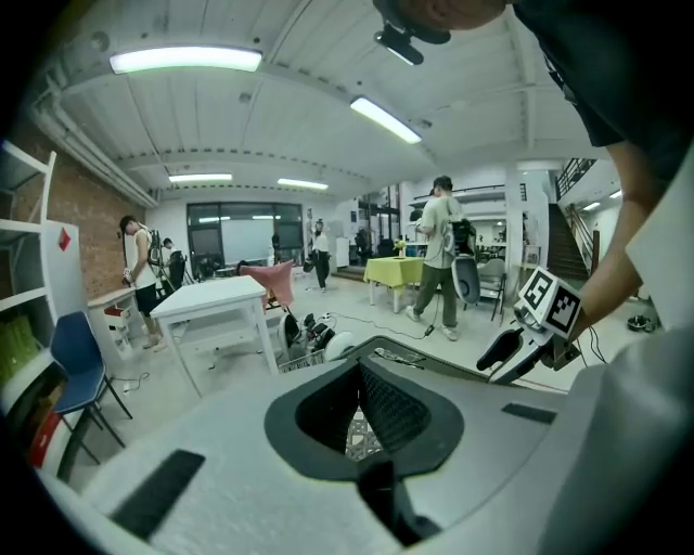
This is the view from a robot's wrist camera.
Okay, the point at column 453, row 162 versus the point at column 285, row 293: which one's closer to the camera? the point at column 285, row 293
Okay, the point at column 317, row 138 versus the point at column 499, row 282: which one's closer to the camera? the point at column 499, row 282
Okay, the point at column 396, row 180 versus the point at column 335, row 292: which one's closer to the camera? the point at column 335, row 292
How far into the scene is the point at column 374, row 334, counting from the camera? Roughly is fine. around 6 feet
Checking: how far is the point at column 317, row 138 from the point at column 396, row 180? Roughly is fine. around 9 feet
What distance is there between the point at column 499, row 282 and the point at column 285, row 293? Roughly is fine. around 10 feet
